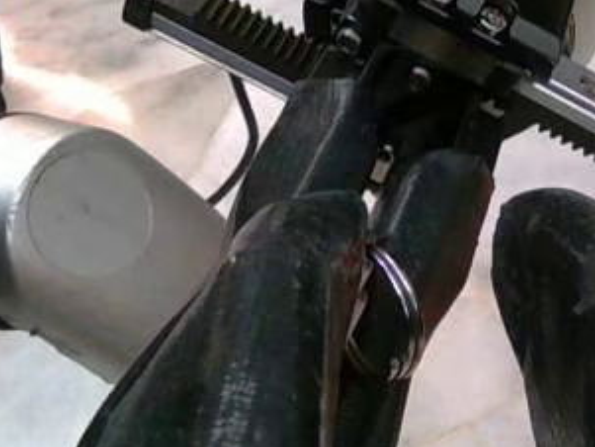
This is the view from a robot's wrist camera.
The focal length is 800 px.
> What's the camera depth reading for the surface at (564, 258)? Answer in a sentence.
I'd estimate 3.0 in.
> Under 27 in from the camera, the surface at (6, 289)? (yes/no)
Yes.
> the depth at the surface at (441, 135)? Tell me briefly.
Maybe 5.3 in.
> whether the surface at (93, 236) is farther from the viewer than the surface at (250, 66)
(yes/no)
Yes.
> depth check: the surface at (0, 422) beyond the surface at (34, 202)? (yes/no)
Yes.
